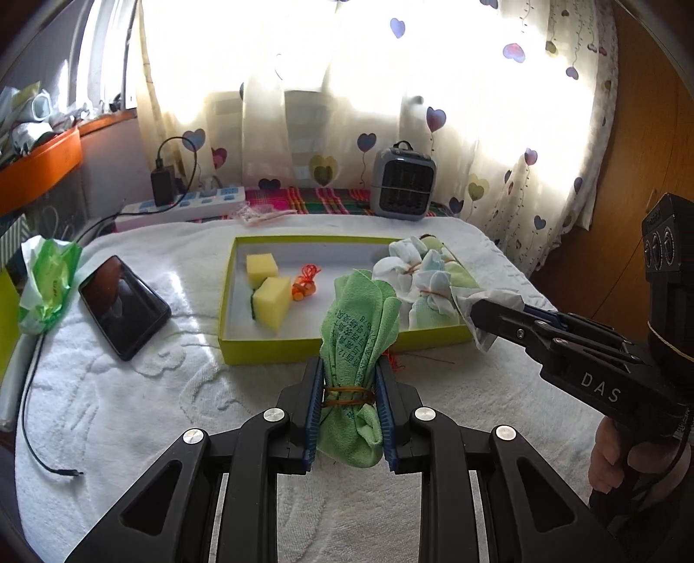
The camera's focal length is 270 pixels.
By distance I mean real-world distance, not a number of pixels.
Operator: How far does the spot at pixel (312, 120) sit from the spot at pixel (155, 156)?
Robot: 12.4 in
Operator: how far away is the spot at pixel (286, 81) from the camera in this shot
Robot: 14.7 in
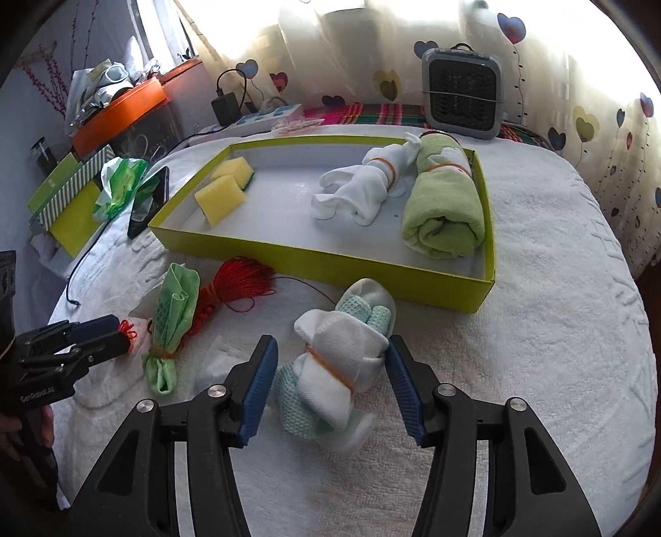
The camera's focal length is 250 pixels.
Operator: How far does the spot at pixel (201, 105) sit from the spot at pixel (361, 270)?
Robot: 25.4 in
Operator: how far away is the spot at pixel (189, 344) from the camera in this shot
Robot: 6.2 in
